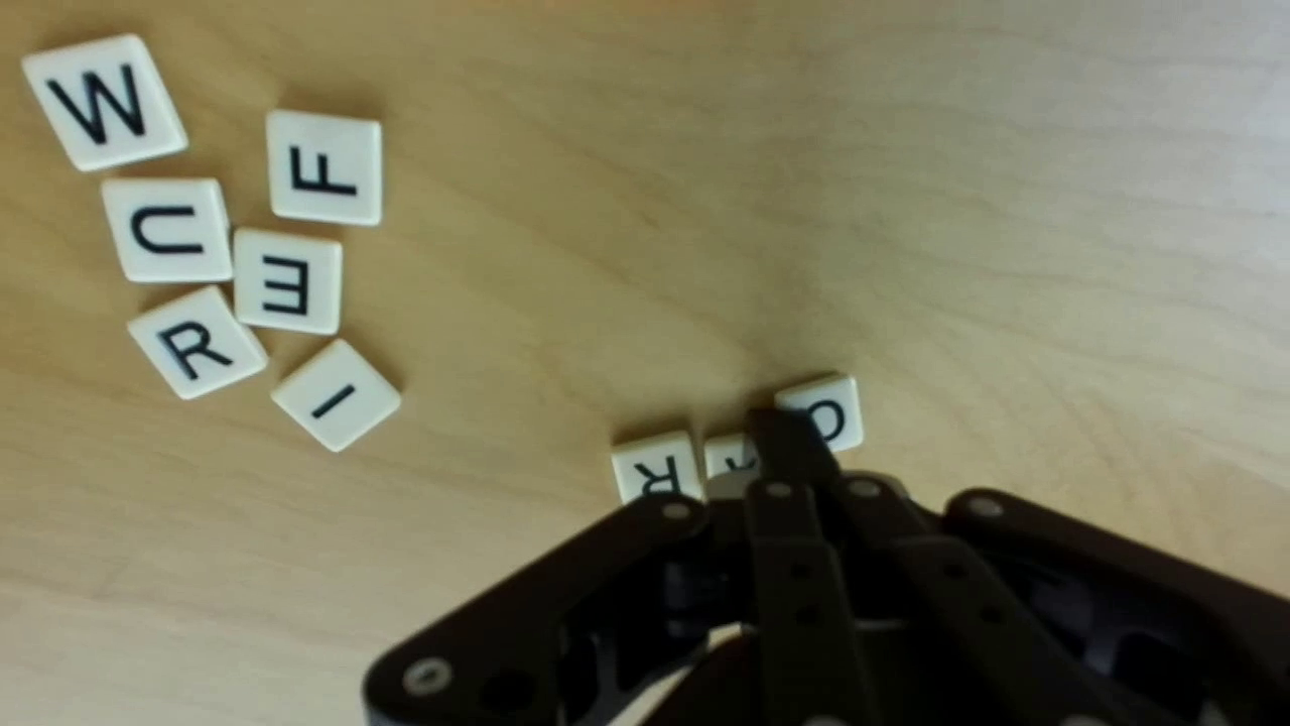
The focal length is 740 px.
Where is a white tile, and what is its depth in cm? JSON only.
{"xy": [96, 79], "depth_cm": 12.2}
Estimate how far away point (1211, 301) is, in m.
0.177
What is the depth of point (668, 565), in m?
0.113
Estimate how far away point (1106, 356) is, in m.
0.179
